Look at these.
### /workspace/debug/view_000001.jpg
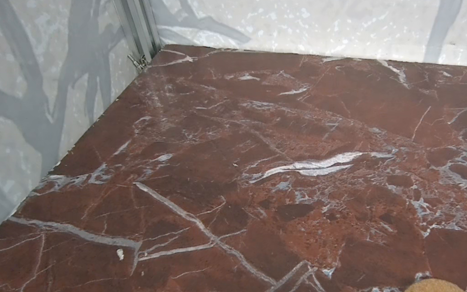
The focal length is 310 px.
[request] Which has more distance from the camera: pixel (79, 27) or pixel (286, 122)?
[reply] pixel (79, 27)
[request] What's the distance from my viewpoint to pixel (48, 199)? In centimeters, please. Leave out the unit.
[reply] 26.3
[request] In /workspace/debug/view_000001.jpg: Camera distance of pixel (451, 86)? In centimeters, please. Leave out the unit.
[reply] 31.0
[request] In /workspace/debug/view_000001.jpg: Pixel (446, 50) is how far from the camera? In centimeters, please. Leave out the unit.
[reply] 37.5
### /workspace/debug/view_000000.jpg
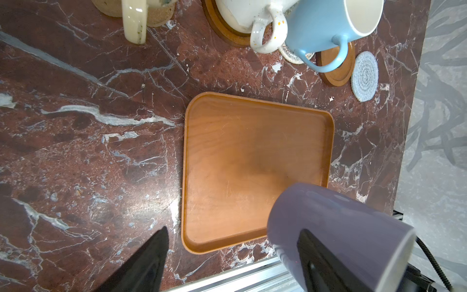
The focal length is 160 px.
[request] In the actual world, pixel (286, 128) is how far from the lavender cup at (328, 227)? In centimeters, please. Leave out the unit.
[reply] 19.7
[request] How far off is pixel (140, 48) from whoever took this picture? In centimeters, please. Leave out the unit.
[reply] 19.4
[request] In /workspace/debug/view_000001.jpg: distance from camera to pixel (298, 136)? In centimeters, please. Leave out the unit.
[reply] 28.3
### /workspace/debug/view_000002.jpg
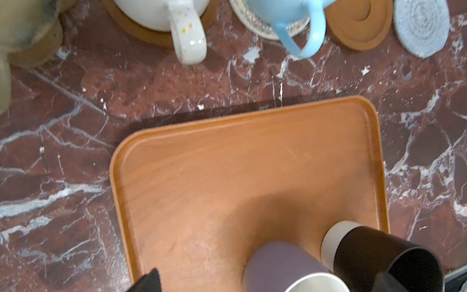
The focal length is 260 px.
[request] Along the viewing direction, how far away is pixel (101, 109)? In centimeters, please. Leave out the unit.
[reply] 25.5
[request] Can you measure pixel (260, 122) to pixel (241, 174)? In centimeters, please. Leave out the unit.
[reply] 5.6
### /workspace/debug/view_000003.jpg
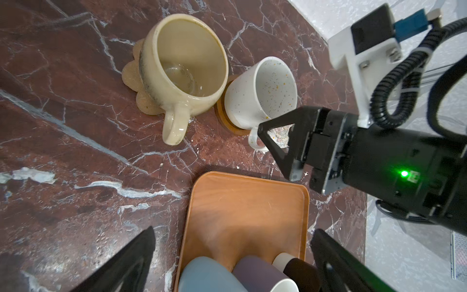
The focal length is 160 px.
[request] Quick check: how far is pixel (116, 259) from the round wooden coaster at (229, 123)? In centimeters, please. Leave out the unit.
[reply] 24.7
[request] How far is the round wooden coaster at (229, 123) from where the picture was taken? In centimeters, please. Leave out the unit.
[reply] 29.9
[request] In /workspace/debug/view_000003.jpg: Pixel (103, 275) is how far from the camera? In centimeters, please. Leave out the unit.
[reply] 6.2
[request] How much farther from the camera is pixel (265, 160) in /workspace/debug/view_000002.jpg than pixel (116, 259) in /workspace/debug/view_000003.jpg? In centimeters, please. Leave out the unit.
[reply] 22.4
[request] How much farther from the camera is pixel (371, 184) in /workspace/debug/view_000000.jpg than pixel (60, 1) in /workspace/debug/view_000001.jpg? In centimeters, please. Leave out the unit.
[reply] 9.1
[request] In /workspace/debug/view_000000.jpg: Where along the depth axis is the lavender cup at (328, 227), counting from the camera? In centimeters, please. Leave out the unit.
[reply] 13.0
